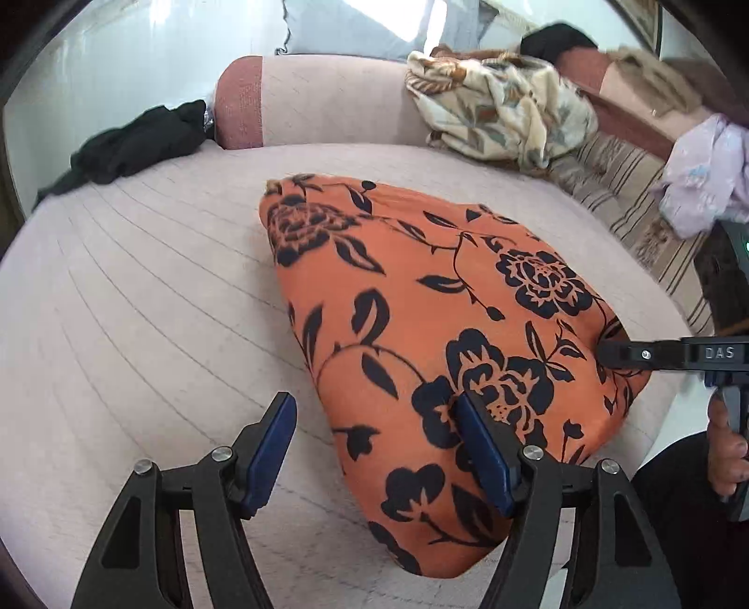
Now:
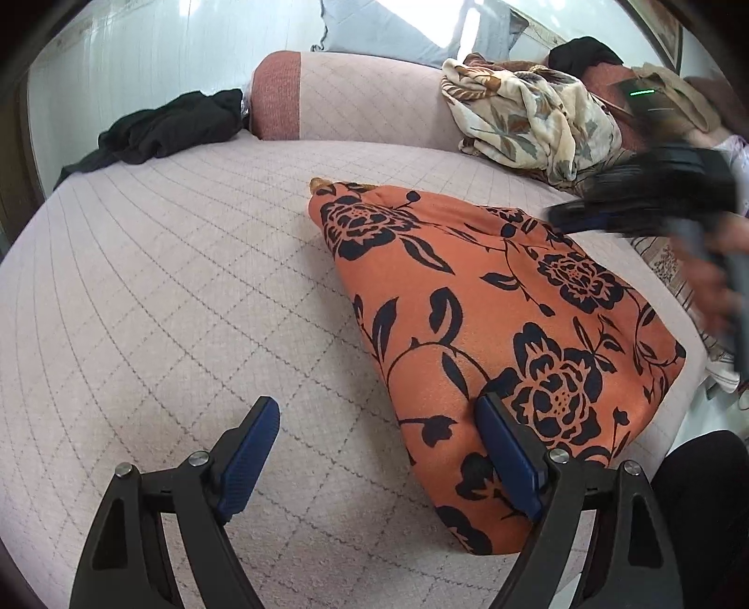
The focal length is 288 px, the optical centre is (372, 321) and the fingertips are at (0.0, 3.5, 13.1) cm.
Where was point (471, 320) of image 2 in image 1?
[398, 324]
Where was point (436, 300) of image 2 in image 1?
[362, 303]
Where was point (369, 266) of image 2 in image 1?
[301, 272]
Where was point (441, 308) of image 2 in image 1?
[365, 310]
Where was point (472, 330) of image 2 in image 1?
[399, 335]
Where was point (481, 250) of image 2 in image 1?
[425, 251]
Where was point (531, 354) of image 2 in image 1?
[465, 363]
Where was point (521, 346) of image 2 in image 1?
[454, 355]
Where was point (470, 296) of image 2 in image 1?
[401, 299]
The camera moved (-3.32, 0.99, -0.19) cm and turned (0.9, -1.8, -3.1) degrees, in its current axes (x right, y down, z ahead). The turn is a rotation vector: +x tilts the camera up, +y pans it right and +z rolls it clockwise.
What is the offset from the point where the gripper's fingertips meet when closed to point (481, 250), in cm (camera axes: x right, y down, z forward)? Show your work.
Same point in image 1: (425, 251)
Lens distortion: too large to triangulate
Depth by eye ≈ 17.0 cm
Right of the camera ≈ 6.9 cm
Down from the camera ≈ -4.5 cm
Offset = (right, down, depth) − fingertips = (6.9, -4.5, 17.0) − (0.0, 3.5, 13.1) = (6.9, -8.0, 3.9) cm
Is that point where the fingertips would close? no
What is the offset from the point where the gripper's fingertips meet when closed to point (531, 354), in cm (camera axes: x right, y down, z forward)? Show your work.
Same point in image 1: (465, 363)
Lens distortion: too large to triangulate
Depth by eye ≈ 12.4 cm
Right of the camera ≈ 7.7 cm
Down from the camera ≈ 1.6 cm
Offset = (right, down, depth) − fingertips = (7.7, 1.6, 12.4) − (0.0, 3.5, 13.1) = (7.7, -1.9, -0.7) cm
Is that point where the fingertips would close? no
